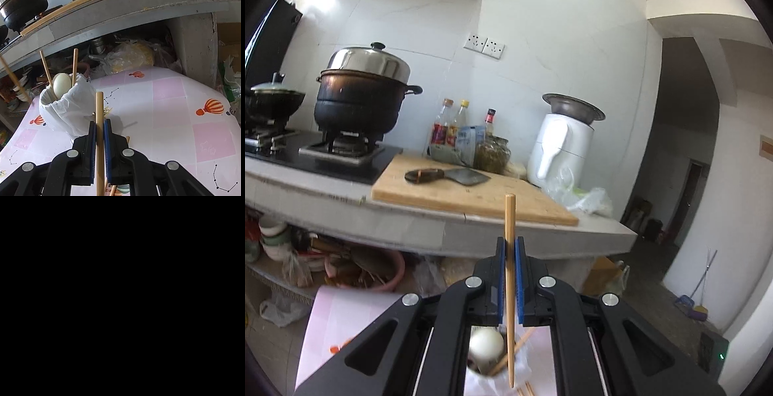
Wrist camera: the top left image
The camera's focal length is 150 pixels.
Between the holder at (67, 113) and the surface at (66, 62), what's the distance?
=> 720 mm
How far is it from the pink table at (171, 123) over to the surface at (90, 85)?
=> 214 mm
Along the viewing direction, how far away is the surface at (184, 157)?
=> 268 mm
How long would a straight line from the surface at (110, 27) to the surface at (60, 18) be?
=> 151 mm
depth from camera for the holder at (67, 113)
=> 255 mm
Report the depth value at the pink table at (171, 123).
=> 343 mm
Estimate the camera's range to the surface at (66, 62).
=> 878 mm
Relative to the surface at (22, 185), how far back does the surface at (90, 85) sit?
=> 266 mm
